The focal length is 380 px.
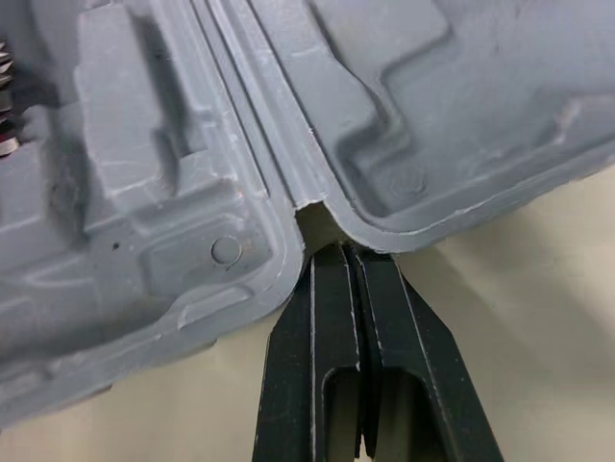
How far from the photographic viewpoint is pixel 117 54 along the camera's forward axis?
11.2 centimetres

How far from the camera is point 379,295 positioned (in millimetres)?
69

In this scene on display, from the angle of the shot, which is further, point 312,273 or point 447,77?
point 447,77

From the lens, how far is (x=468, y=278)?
0.317 ft

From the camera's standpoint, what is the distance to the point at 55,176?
0.11 metres

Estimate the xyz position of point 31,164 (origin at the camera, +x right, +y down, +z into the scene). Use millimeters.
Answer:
(-80, -20, 108)

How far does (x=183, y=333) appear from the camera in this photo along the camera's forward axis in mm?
77

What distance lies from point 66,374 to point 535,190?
11.3 cm

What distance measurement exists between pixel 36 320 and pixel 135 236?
3.4 centimetres

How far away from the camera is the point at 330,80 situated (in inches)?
3.95

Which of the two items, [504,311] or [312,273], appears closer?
[312,273]

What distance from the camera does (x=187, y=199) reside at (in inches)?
3.83

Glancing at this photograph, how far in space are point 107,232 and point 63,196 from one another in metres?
0.02

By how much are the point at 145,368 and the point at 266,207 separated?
0.04m

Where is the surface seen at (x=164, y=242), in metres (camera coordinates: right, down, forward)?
(-0.038, 0.002, 0.099)

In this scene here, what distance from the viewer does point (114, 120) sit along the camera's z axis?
106mm

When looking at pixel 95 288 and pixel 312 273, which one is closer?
pixel 312 273

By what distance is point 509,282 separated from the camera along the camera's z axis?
0.10m

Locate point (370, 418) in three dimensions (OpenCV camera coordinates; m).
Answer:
(0.010, 0.031, 0.062)

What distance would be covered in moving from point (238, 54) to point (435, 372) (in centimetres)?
9.2

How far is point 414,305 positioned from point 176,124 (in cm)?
8.0
